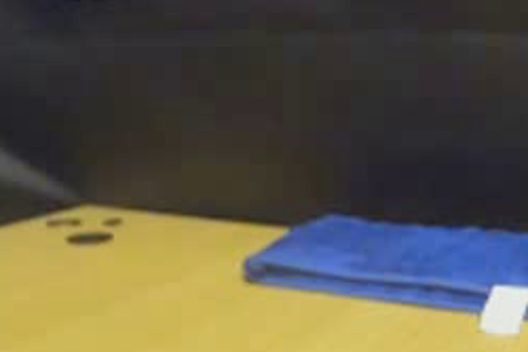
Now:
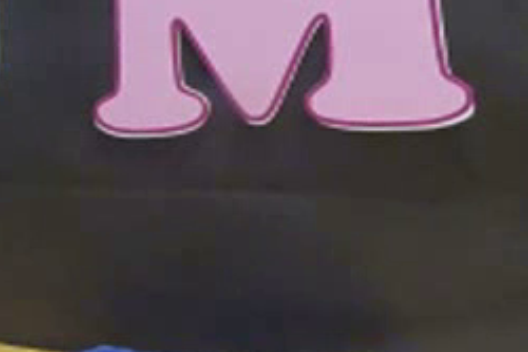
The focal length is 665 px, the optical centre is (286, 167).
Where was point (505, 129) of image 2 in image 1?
out of view
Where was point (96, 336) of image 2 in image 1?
[325, 206]
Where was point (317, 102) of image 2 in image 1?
out of view
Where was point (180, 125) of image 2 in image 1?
out of view
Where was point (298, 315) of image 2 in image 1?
out of view
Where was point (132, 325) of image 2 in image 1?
[370, 193]
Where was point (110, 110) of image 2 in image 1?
out of view
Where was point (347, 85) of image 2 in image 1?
out of view
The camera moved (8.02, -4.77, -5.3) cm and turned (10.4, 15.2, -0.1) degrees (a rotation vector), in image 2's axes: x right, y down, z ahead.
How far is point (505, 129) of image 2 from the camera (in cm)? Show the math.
Same point in image 1: out of view, so can't triangulate
Depth by eye ≈ 57.7 cm
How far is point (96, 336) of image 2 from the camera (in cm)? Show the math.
Same point in image 1: (325, 206)
Lens distortion: too large to triangulate
Depth by eye ≈ 71.8 cm
